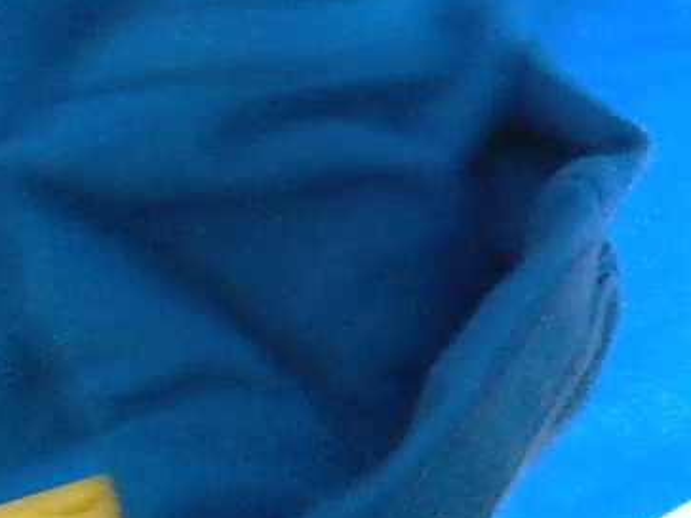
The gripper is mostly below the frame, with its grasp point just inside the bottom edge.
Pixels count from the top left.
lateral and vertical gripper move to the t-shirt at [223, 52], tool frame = Left 1.5in, then up 1.8in.
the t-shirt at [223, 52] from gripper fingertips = 3.0in.
